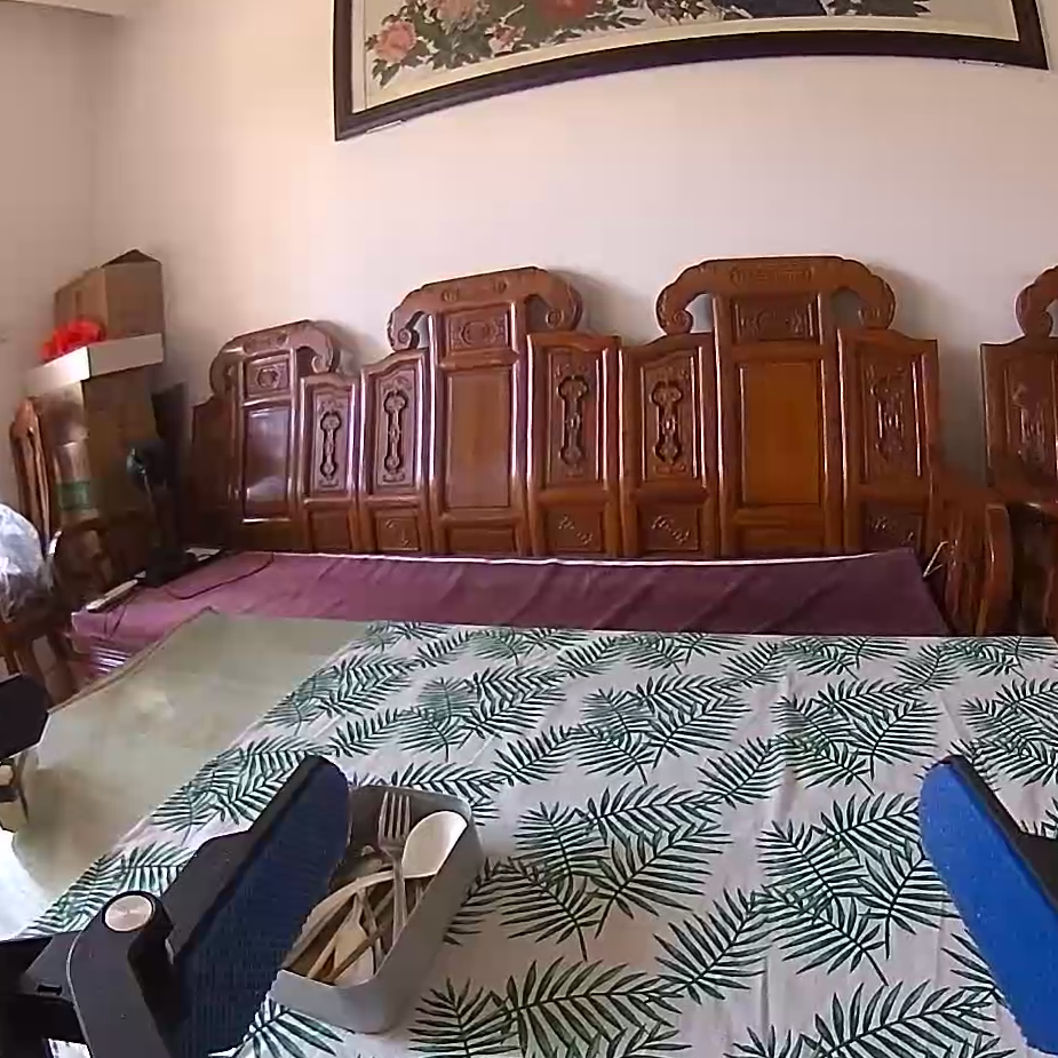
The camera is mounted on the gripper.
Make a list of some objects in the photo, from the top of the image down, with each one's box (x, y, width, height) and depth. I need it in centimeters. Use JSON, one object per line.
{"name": "cardboard box", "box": [54, 249, 110, 91], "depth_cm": 170.2}
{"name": "wooden sofa", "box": [186, 256, 825, 378], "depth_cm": 146.5}
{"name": "cardboard box", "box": [33, 366, 124, 158], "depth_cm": 159.5}
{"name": "purple seat cushion", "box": [73, 550, 874, 104], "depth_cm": 124.8}
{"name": "gray plastic tray", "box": [271, 783, 213, 250], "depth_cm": 36.5}
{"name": "fork", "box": [375, 789, 38, 159], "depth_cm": 54.1}
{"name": "white spoon", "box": [400, 810, 67, 74], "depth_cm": 51.6}

